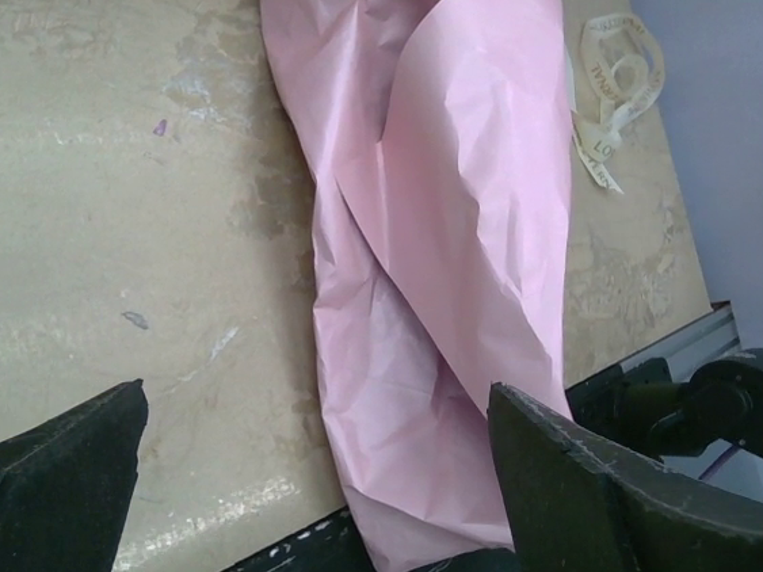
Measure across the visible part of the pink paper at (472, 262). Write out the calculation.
Actual size ≈ 13.4 cm
Opposite edges: (316, 275), (564, 255)
Size in the image = √((564 − 316)² + (275 − 255)²) = 249 px
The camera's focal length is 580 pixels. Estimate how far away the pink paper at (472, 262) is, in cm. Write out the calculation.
Depth = focal length × actual size ÷ size in the image = 580 × 13.4 ÷ 249 = 31.2 cm
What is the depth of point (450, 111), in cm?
29.5
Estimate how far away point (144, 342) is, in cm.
30.5
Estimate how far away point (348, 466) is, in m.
0.330
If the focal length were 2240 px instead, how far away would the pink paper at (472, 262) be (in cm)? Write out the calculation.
Depth = focal length × actual size ÷ size in the image = 2240 × 13.4 ÷ 249 = 120.5 cm
